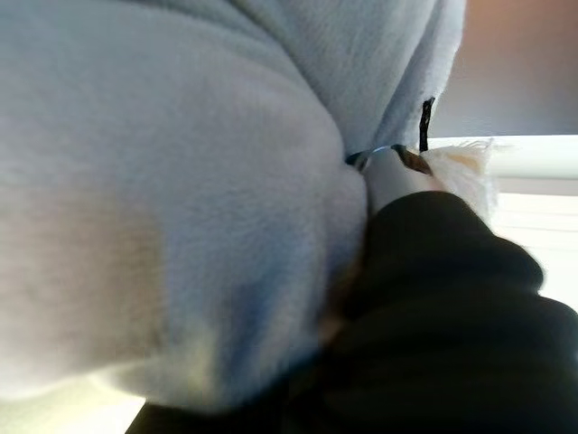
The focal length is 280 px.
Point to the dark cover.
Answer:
[434,297]

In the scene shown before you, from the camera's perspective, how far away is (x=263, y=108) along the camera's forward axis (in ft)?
0.21

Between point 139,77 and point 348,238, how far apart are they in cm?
5.7

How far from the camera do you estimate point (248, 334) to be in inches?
2.40

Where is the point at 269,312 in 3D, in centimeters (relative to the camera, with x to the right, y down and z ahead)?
(-0.4, 2.0, 6.2)

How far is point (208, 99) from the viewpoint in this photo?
0.195ft

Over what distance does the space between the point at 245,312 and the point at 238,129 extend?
40mm

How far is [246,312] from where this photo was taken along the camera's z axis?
6.1 cm

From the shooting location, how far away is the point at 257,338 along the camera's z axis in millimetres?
62

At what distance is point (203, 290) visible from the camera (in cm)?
5.8

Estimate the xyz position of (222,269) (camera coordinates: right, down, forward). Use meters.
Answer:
(-0.014, 0.010, 0.060)

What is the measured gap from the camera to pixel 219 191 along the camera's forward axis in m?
0.06

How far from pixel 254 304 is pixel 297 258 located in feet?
0.05

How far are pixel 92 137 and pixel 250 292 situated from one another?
4.2 cm

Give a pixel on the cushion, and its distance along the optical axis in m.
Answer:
(163, 180), 0.054 m

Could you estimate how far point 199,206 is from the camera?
5.8 centimetres
